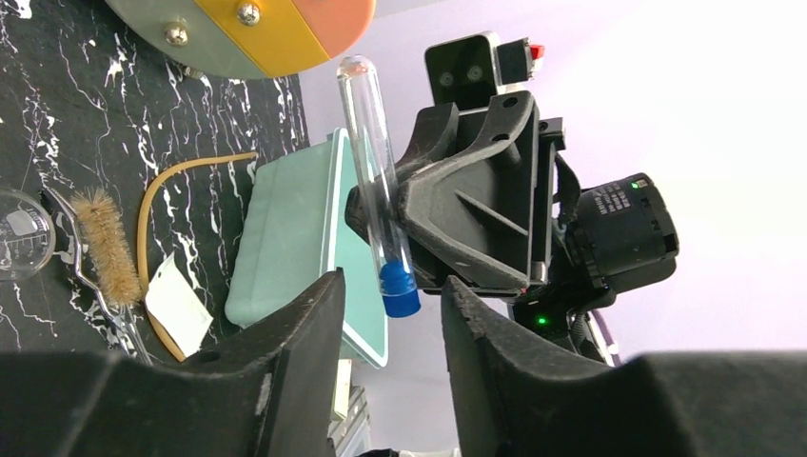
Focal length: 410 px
- longest side of the blue-capped tube: 3 inches
- the blue cap at (399, 286) camera range: 5 inches
